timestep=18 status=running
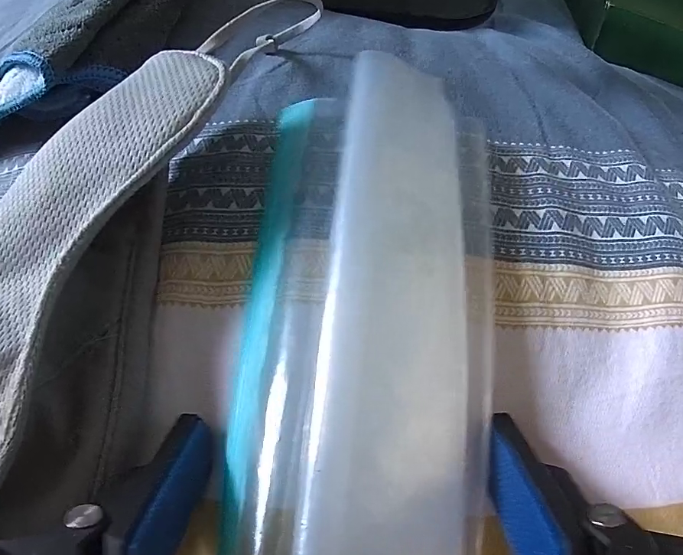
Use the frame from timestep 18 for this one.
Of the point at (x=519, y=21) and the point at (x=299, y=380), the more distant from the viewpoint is the point at (x=519, y=21).
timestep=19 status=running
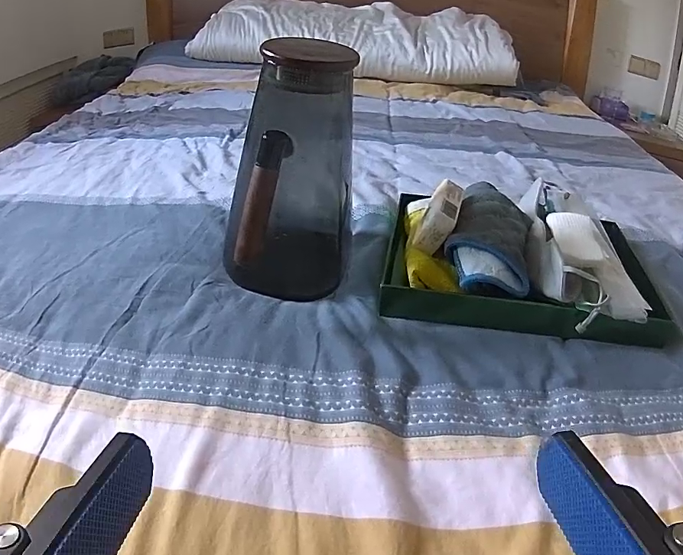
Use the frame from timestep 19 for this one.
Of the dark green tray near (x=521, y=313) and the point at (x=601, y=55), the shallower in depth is the dark green tray near (x=521, y=313).
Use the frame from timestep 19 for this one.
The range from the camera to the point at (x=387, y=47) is 1.29 m.
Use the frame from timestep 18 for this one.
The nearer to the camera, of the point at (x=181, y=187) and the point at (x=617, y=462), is the point at (x=617, y=462).
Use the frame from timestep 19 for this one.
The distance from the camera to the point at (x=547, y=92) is 1.37 m.
